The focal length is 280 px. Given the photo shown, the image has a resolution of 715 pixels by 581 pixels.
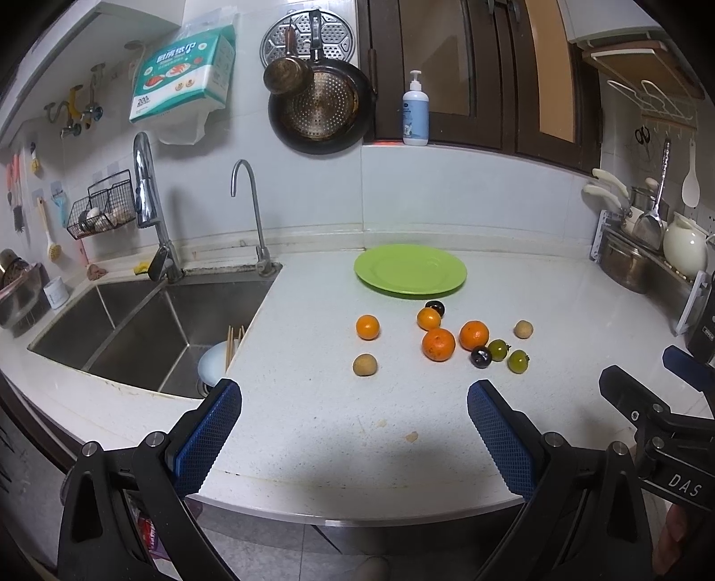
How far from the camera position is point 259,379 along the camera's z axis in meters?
0.316

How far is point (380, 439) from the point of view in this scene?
0.800ft

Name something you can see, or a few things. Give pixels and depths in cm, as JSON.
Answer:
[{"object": "bare green plate", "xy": [410, 269], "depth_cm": 54.0}, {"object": "steel sink", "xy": [134, 331], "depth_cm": 48.1}]

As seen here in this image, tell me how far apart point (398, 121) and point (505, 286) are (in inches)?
17.73

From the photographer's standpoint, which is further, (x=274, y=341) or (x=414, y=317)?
(x=414, y=317)

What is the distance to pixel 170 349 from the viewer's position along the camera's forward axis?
0.604 meters

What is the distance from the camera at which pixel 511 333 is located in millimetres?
367

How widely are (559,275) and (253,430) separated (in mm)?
691

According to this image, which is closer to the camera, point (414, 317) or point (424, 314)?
point (424, 314)

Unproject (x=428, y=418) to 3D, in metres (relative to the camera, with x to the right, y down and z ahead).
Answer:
(0.077, 0.120, 0.262)

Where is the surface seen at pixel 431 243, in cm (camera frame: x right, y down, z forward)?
(18.7, -14.3, 63.5)

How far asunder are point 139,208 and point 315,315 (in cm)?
35.7

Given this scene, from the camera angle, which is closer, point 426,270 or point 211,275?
point 426,270

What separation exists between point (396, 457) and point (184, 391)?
546 millimetres

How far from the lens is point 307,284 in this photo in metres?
0.514

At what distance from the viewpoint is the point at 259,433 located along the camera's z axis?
249 millimetres

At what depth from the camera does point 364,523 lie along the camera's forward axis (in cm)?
17.8

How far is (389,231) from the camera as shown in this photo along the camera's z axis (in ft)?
2.069
